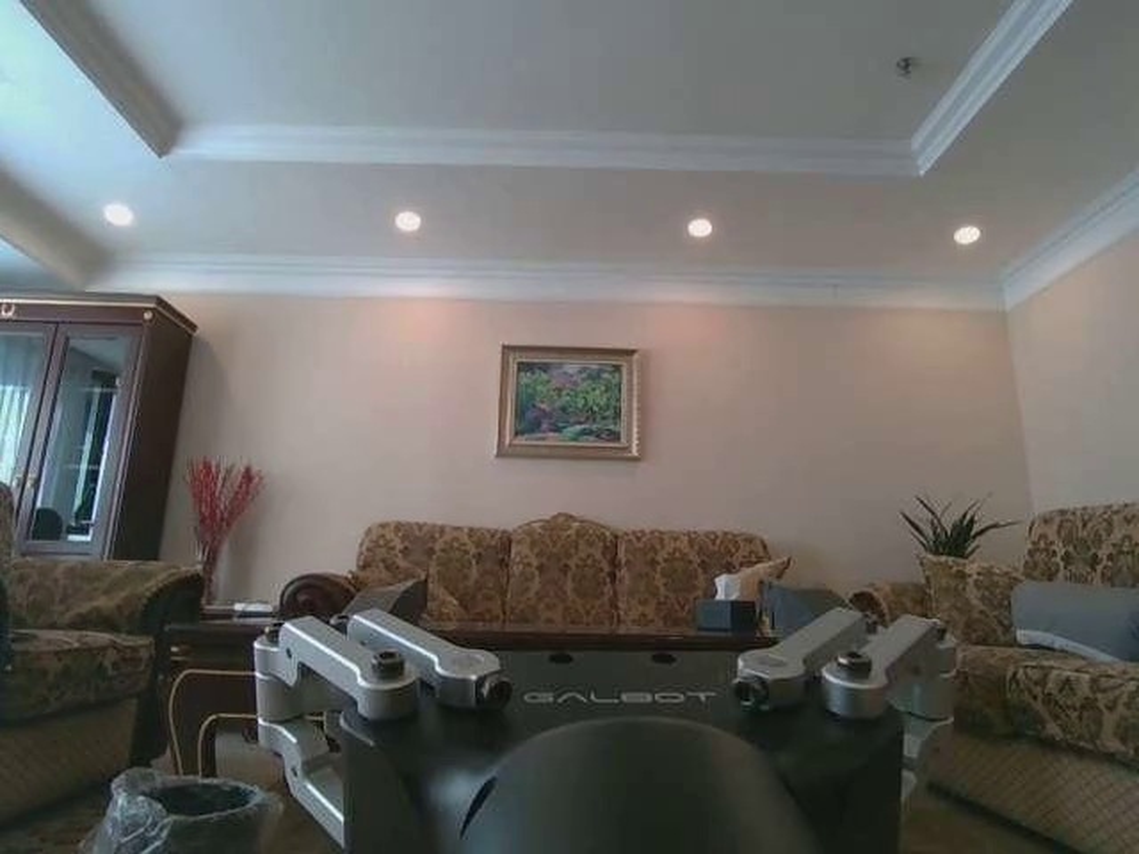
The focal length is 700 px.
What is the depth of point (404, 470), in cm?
376.5
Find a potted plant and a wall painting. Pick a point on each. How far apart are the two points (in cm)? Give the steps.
Potted plant: pixel (953, 531), depth ≈ 340.5 cm
Wall painting: pixel (568, 399), depth ≈ 386.2 cm
Difference across the image ≈ 200.6 cm
Depth difference = 386.2 - 340.5 = 45.7 cm
Distance = √(difference across the image² + depth difference²) = √(200.6² + 45.7²) = 205.7 cm
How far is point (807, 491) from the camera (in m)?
3.742
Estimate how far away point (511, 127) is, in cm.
307.0
